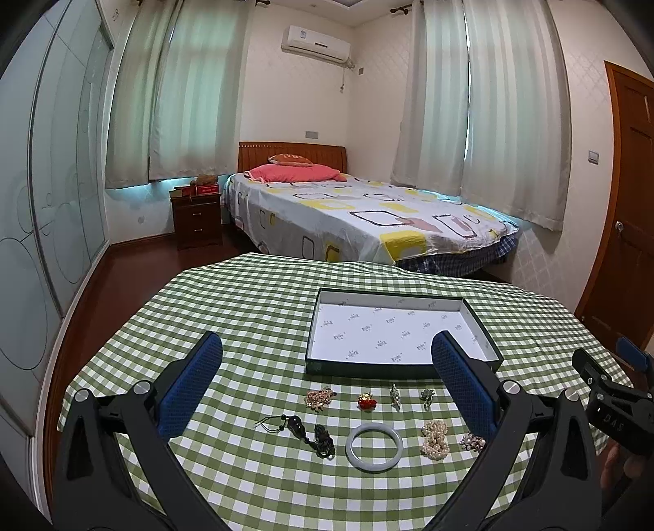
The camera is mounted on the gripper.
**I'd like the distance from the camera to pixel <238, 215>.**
199.5 centimeters

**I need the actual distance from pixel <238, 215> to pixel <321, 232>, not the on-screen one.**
125.4 centimeters

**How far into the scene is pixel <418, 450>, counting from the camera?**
23.0 centimeters

